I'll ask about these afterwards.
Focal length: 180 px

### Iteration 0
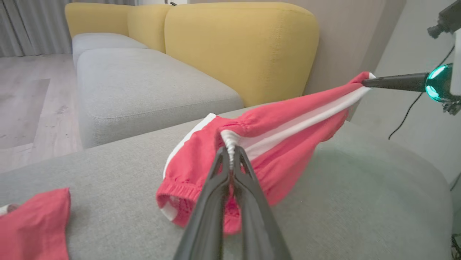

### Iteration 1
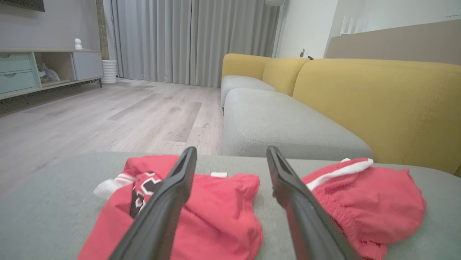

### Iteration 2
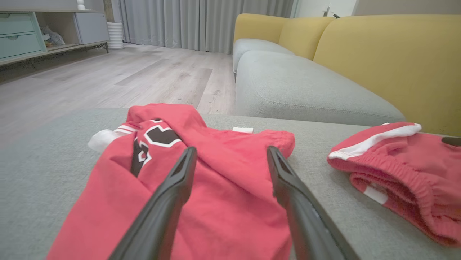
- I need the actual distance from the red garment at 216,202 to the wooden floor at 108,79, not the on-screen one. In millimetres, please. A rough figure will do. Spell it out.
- one thousand eight hundred four millimetres
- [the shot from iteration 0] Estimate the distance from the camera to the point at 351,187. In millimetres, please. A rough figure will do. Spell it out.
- two hundred eighty-three millimetres
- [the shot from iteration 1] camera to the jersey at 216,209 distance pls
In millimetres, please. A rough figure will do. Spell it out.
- two hundred five millimetres
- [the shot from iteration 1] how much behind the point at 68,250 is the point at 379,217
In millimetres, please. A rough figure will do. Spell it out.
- forty-two millimetres
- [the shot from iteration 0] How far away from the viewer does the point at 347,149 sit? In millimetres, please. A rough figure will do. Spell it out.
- three hundred eighty-three millimetres
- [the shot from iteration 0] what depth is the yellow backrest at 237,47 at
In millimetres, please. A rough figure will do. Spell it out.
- seven hundred fifty-nine millimetres
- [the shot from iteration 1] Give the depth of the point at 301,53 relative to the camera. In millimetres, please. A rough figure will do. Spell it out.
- two thousand one hundred thirty-seven millimetres
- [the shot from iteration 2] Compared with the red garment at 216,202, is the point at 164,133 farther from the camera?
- yes
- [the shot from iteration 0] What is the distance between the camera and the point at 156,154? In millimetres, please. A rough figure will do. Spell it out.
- two hundred ninety-five millimetres
